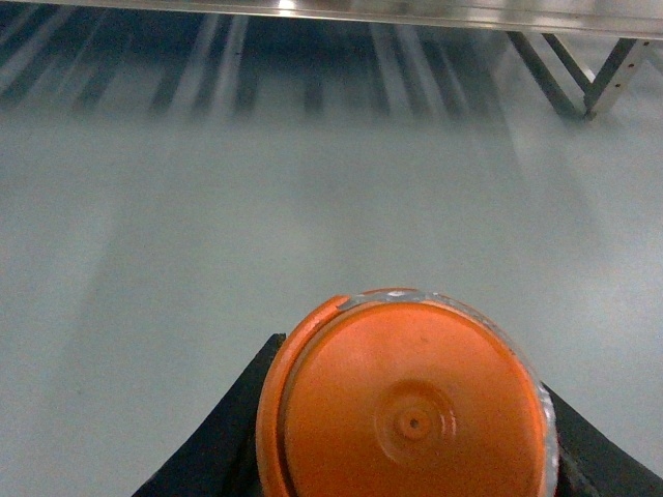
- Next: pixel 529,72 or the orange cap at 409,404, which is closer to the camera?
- Going with the orange cap at 409,404.
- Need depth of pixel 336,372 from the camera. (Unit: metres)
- It's roughly 0.065 metres from the lens.
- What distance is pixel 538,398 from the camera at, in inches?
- Approximately 2.5 inches.
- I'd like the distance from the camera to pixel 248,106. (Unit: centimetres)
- 101.9 centimetres or so.
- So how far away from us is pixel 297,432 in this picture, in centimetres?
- Depth: 6.3 centimetres.
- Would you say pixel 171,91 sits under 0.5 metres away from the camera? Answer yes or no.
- No
